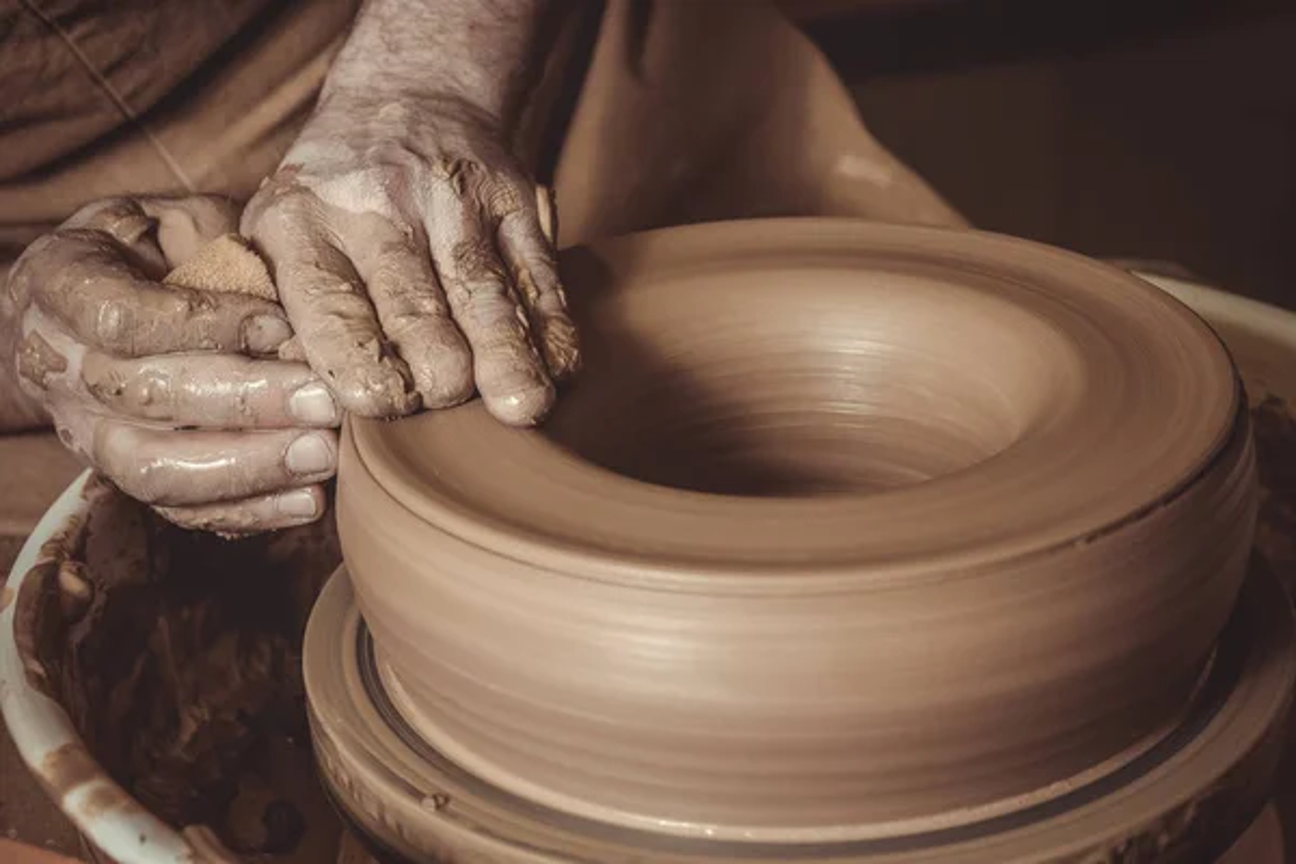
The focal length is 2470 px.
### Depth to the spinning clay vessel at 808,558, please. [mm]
792

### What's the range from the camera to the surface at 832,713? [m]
0.786

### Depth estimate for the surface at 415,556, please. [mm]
831

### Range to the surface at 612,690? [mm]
799

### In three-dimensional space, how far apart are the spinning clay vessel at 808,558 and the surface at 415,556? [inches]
5.3

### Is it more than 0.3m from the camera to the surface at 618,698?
Yes.

